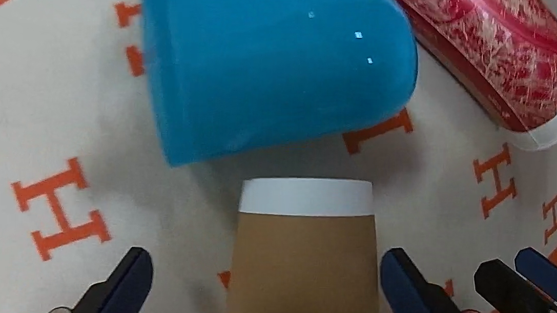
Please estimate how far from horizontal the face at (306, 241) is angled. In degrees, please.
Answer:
23
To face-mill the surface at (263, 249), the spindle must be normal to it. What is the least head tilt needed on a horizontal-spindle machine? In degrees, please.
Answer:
39
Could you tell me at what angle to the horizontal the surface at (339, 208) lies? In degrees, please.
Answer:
13
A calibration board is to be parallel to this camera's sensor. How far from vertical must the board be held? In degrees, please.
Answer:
77
